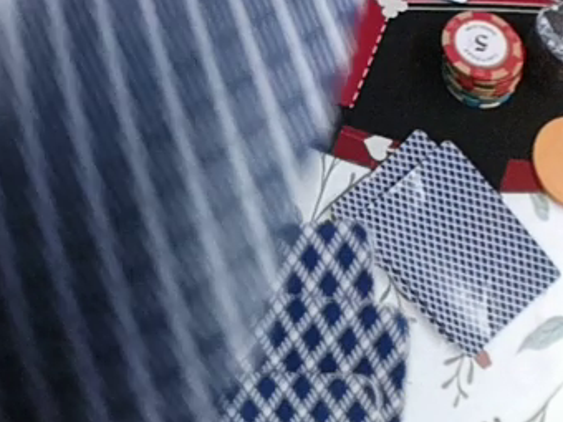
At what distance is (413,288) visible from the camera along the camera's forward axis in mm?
251

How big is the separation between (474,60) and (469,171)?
0.174ft

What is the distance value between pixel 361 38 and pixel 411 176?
0.08 metres

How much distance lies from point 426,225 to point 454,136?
0.164ft

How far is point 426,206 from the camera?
0.859 feet

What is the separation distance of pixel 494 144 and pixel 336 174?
0.268ft

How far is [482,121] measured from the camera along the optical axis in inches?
10.80

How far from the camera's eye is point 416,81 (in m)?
0.28

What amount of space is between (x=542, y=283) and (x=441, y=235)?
0.179 feet

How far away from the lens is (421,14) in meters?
0.30

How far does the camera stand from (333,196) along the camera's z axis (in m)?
0.27

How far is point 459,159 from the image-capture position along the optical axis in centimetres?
26.4

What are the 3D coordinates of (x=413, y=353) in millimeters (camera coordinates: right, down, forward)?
(61, 64, 247)

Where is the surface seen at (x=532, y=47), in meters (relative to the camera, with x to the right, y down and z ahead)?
(0.130, -0.082, 0.264)

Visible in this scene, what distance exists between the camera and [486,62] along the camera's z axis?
255 millimetres

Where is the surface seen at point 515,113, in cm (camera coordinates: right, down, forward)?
(12.2, -4.9, 27.4)

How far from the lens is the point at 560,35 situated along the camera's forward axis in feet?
0.82

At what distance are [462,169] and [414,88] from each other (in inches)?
2.02
